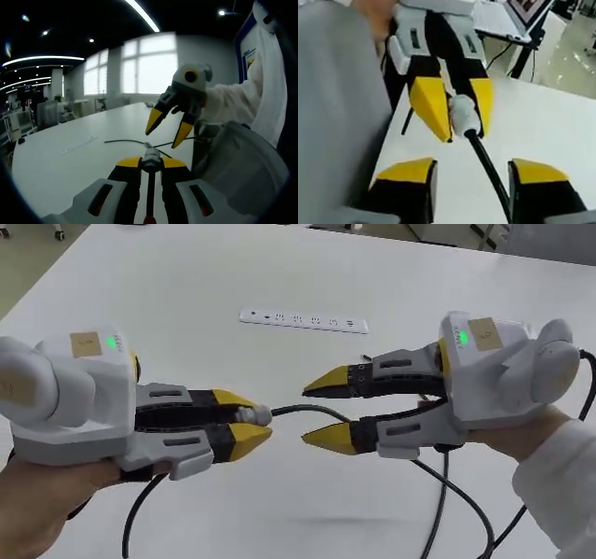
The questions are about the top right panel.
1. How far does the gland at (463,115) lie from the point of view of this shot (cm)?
15.7cm.
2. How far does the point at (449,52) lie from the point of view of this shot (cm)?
20.3cm.
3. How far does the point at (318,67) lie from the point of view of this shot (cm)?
26.5cm.
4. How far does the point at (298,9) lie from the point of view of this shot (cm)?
21.4cm.
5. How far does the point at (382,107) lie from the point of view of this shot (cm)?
43.4cm.
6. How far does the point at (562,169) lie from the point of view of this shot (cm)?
44.2cm.
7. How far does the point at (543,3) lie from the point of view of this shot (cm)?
52.5cm.
